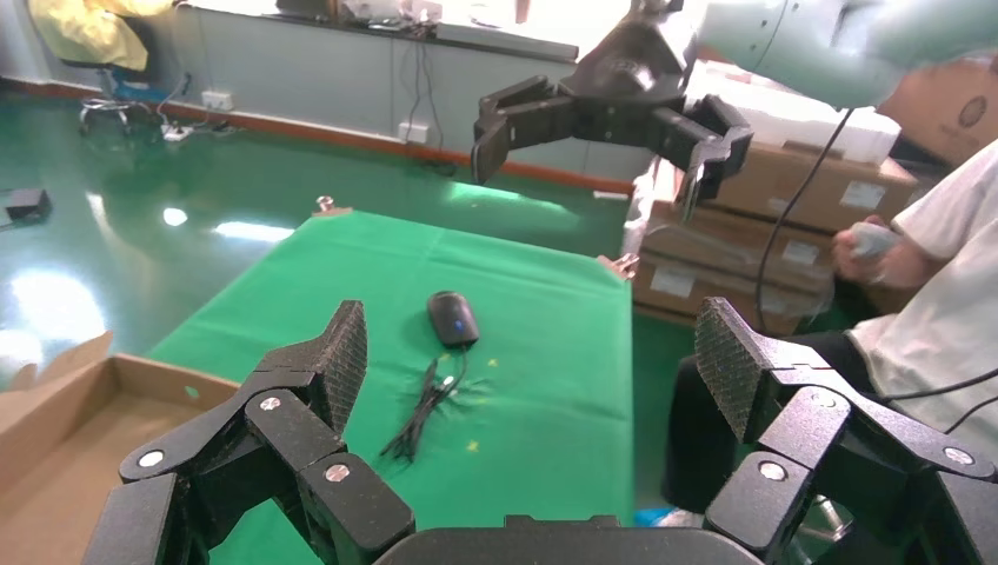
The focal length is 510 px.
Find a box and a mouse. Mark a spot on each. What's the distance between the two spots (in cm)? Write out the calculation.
Box: at (85, 411), depth ≈ 50.4 cm
Mouse: at (456, 326), depth ≈ 68.0 cm
Offset across the image ≈ 36.1 cm
Depth offset = 68.0 - 50.4 = 17.6 cm
Straight-line distance = √(offset across the image² + depth offset²) = √(36.1² + 17.6²) = 40.2 cm
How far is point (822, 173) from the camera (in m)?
1.527
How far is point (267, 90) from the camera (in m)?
3.136
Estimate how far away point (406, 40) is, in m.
2.805
